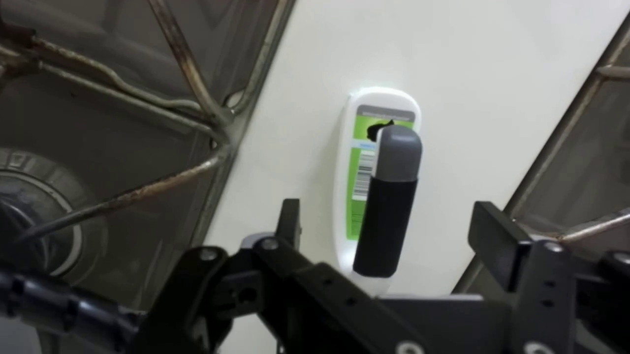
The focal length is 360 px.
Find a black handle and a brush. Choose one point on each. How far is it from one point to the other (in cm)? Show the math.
Black handle: at (387, 219), depth ≈ 15.0 cm
Brush: at (382, 189), depth ≈ 14.8 cm
Difference in the image plane ≈ 1.3 cm
Depth difference = 15.0 - 14.8 = 0.2 cm
Distance = √(difference in the image plane² + depth difference²) = √(1.3² + 0.2²) = 1.3 cm
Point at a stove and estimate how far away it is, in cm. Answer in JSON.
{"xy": [467, 79], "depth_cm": 20.1}
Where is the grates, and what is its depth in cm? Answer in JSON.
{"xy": [187, 62], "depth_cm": 15.6}
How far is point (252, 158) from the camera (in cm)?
20.7
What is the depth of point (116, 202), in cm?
17.3
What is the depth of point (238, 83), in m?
0.199
